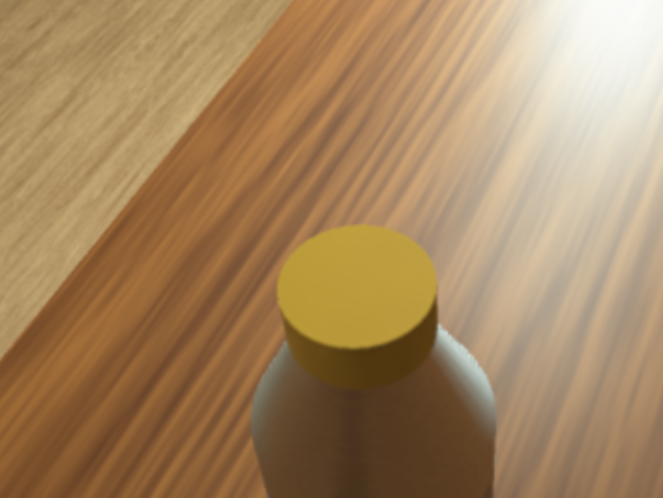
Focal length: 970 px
distance from camera to pixel (x=457, y=128) - 42.4 centimetres.
distance from camera to pixel (x=437, y=109) - 43.4 centimetres.
distance from camera to the bottle at (x=373, y=425) - 18.8 centimetres.
distance from camera to pixel (x=126, y=371) - 35.2 centimetres.
distance from camera to pixel (x=568, y=463) - 31.3 centimetres.
distance from camera to pixel (x=637, y=253) - 36.8 centimetres.
pixel (x=68, y=182) depth (from camera) - 164.3 centimetres.
pixel (x=542, y=435) observed depth - 32.0 centimetres.
